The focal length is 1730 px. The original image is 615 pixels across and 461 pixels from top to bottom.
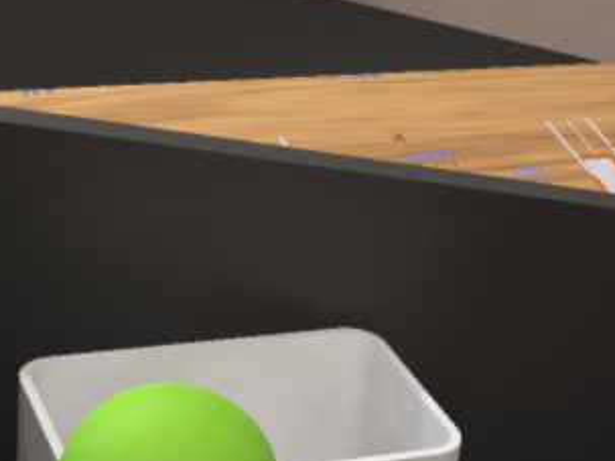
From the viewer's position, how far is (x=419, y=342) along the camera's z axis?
78.0 centimetres

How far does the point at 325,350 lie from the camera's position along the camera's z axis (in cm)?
76.4

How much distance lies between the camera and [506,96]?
49.76 inches

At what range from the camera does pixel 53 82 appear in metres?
2.771

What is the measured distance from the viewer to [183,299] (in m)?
0.765

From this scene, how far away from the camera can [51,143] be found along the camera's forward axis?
719mm

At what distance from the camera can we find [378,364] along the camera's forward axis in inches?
29.81
